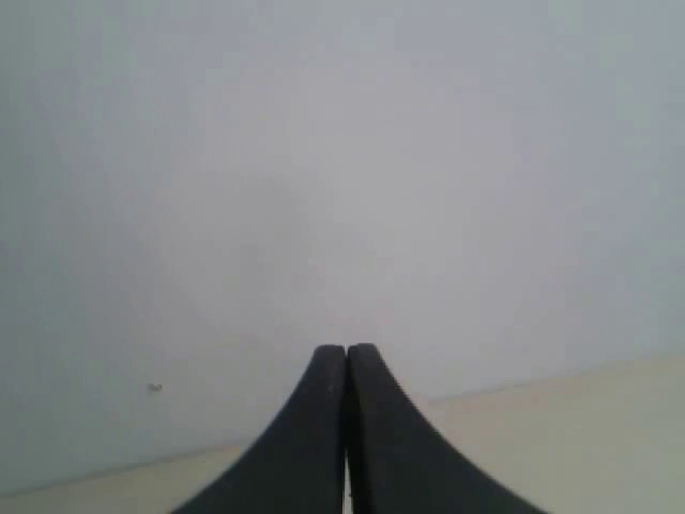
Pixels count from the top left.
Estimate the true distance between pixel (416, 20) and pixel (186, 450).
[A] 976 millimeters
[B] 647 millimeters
B
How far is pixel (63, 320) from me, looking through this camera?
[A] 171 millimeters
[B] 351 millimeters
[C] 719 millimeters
C
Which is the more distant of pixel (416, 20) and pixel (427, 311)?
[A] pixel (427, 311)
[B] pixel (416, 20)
A
